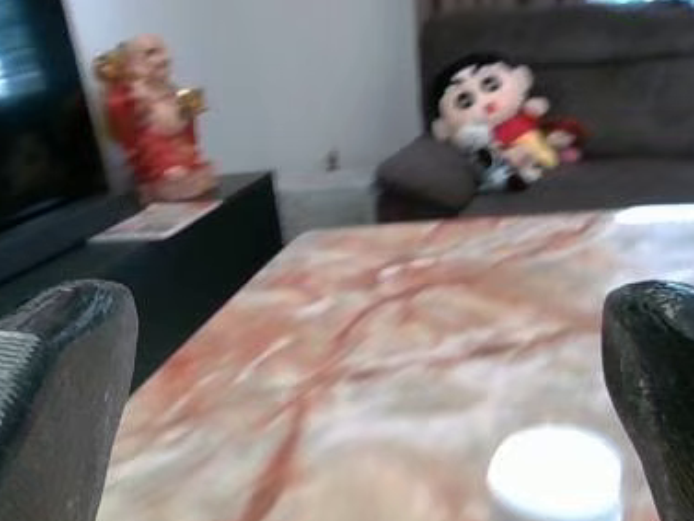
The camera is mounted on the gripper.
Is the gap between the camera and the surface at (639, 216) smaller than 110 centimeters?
yep
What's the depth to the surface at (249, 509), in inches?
15.8 inches
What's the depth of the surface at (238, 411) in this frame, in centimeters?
50.5 centimeters
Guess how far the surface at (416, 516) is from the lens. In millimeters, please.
377 millimeters
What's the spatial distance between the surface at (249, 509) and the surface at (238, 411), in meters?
0.110 meters
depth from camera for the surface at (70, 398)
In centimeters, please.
7.5 centimeters
